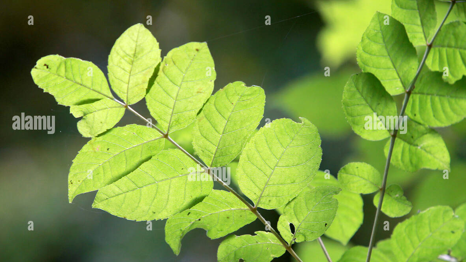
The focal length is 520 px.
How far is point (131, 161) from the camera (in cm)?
29.0
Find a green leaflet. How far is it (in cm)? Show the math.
Location: (155, 188)
Endpoints: (93, 206), (206, 174)
Apparent size = √((206 - 93)² + (206 - 174)²) = 117 px
True size ≈ 6.5 cm
Depth = focal length · true size / apparent size = 520 · 6.5 / 117 = 28.9 cm
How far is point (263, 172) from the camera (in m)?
0.287
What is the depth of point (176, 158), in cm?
28.9
